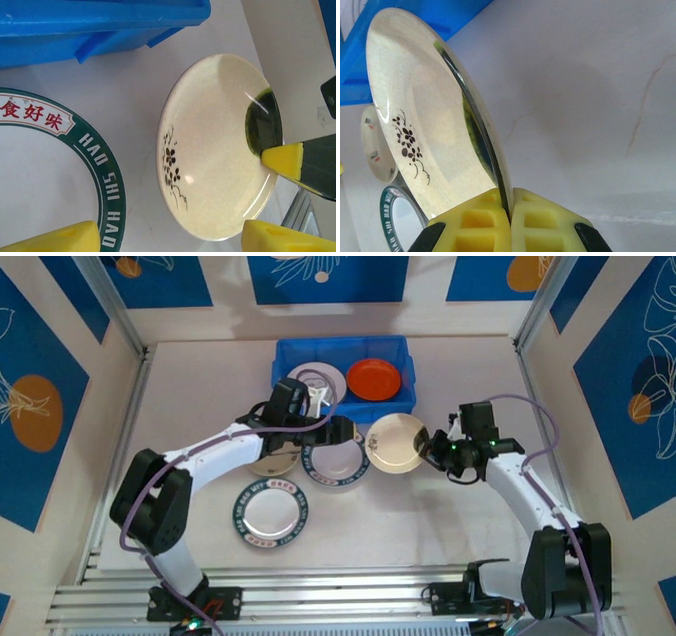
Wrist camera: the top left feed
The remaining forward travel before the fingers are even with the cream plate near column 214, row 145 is 12.4cm.
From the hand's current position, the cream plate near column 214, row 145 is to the right.
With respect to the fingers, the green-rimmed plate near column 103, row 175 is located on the left.
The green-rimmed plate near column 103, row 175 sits 21.3cm from the camera.
